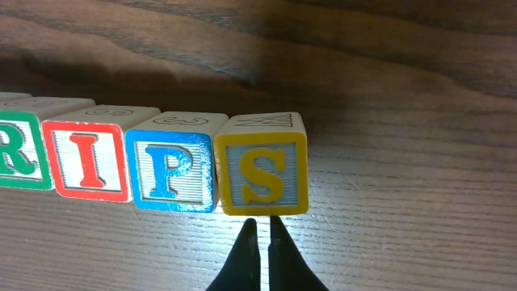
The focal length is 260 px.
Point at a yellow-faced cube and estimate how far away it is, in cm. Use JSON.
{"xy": [261, 140], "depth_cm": 8.2}
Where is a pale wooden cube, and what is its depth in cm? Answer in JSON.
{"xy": [24, 164], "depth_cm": 9.3}
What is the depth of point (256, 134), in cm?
8.2
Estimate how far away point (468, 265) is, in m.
0.122
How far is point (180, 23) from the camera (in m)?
0.103
